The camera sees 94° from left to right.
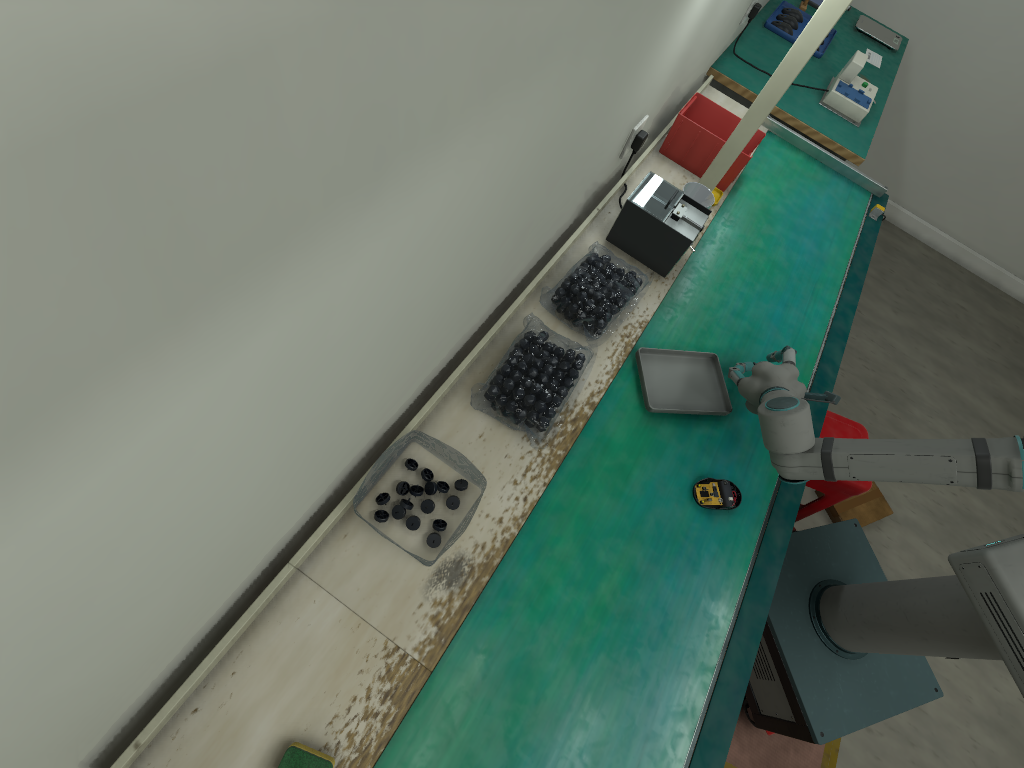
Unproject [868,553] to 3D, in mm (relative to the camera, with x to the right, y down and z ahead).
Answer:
(1119, 532, 1490)

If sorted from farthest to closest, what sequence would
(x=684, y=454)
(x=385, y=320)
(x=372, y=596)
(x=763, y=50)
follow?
1. (x=763, y=50)
2. (x=684, y=454)
3. (x=372, y=596)
4. (x=385, y=320)

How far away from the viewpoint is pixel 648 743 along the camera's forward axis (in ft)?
2.410

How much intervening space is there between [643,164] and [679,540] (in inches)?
41.35

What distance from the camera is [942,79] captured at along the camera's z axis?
2.373 meters

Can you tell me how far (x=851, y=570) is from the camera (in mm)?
1450

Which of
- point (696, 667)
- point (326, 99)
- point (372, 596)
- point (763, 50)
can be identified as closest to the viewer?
point (326, 99)

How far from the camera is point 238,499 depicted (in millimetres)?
505

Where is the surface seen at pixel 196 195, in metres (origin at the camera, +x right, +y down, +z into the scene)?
(-0.164, -0.098, 0.246)

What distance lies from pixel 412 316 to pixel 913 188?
134.04 inches

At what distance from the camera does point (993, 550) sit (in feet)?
2.793

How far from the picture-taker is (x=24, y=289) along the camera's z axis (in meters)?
0.203

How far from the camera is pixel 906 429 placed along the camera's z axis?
7.136 feet

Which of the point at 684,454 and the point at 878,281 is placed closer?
the point at 684,454

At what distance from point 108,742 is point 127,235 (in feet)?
2.375

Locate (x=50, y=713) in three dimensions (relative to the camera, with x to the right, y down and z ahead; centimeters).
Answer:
(-42.2, 30.1, 43.4)

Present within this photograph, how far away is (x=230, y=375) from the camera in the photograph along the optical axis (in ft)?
1.192

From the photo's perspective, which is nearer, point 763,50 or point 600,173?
point 600,173

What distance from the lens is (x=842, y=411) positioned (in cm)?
213.8

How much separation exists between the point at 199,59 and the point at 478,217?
42.7 centimetres

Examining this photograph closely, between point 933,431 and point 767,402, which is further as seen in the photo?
point 933,431

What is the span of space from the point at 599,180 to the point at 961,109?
255.1cm

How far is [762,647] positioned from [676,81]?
1614 millimetres
